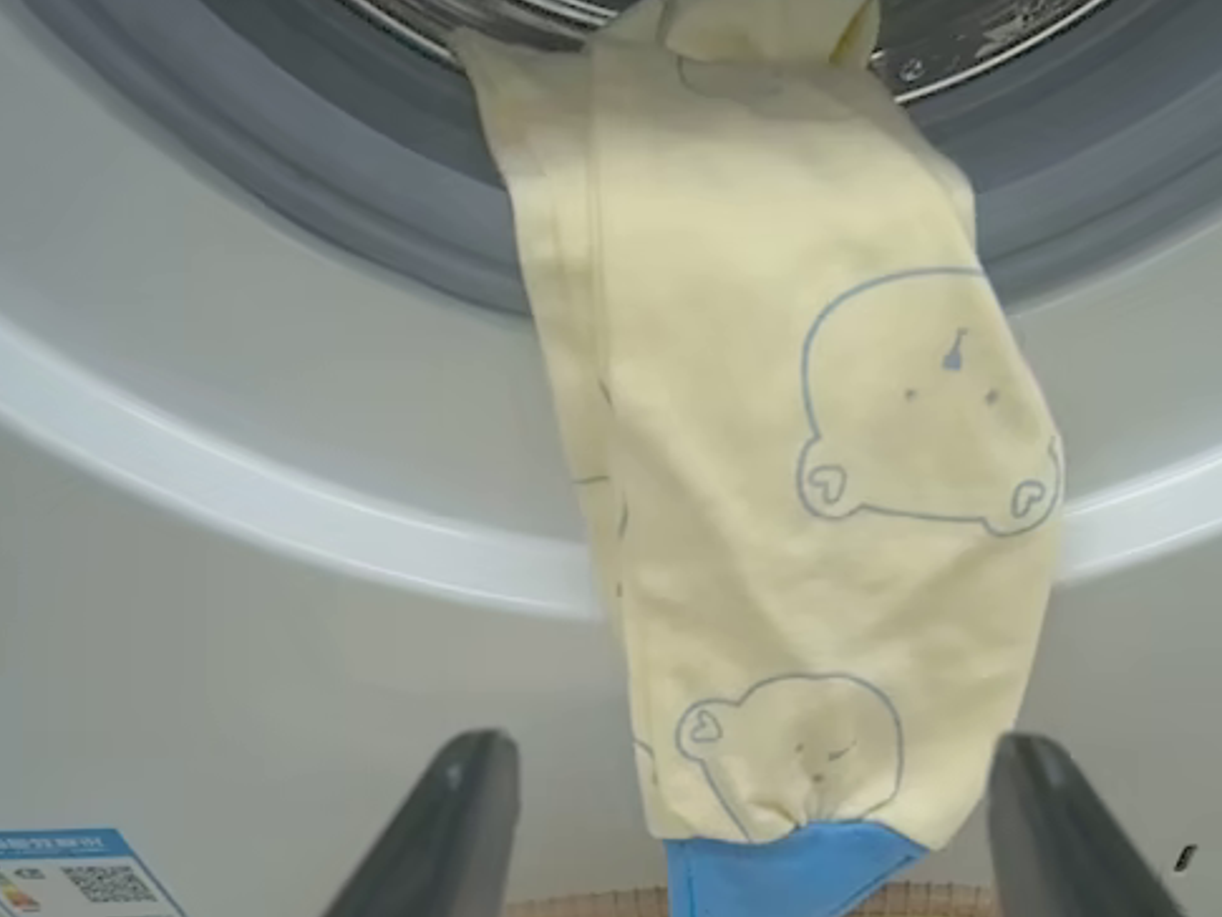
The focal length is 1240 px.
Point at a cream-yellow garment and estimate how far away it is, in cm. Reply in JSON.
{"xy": [810, 437], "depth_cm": 26.1}
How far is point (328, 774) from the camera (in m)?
0.37
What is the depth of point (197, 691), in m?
0.34
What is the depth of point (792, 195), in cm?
25.1
